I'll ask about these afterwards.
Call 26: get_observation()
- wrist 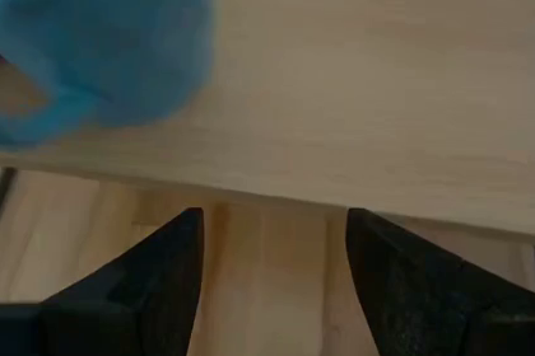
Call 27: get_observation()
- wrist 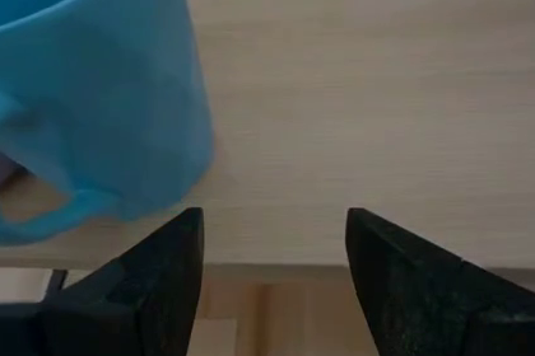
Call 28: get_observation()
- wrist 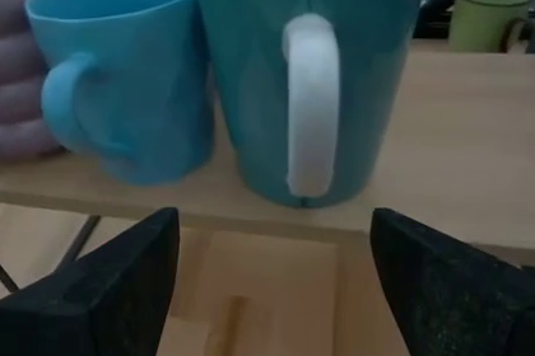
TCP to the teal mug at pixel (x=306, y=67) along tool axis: 3.0 cm
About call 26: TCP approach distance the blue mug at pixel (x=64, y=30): 1.3 cm
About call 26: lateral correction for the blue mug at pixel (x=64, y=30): left
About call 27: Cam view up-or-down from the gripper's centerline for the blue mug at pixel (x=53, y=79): up
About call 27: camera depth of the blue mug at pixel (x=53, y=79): 10.3 cm
